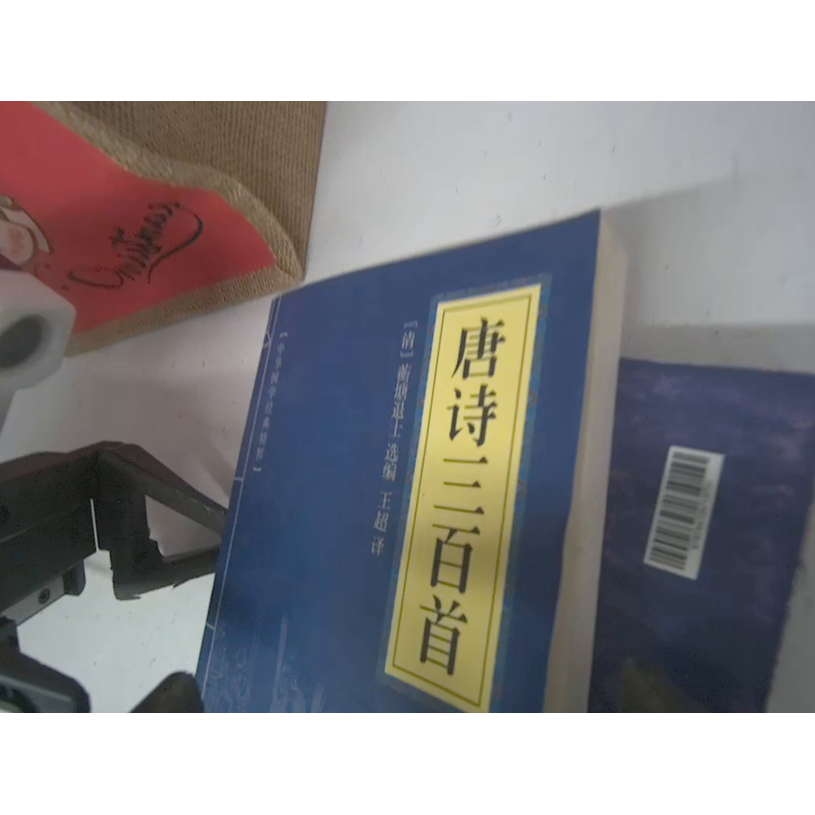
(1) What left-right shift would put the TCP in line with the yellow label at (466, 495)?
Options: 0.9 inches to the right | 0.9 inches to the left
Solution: 0.9 inches to the right
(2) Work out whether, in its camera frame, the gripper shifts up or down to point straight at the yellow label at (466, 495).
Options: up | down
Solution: up
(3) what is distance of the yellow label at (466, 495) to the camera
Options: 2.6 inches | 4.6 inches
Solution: 4.6 inches
